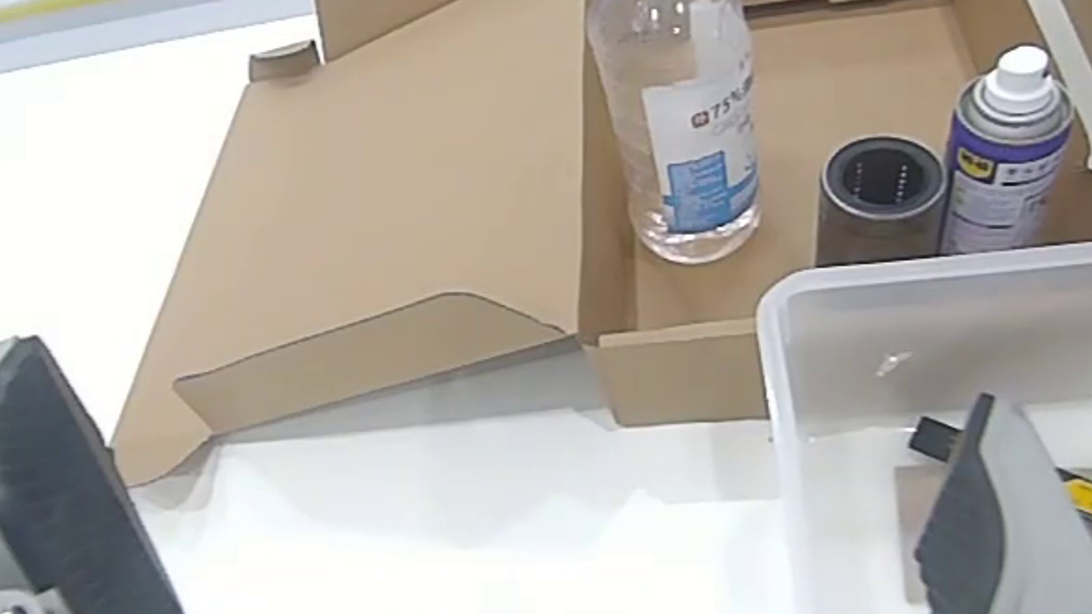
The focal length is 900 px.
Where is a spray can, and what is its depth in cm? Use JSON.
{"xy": [1011, 125], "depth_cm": 34.2}
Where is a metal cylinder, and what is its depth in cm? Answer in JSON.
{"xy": [878, 192], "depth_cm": 40.0}
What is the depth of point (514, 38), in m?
0.52
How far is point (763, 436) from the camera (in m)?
0.39
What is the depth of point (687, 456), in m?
0.40
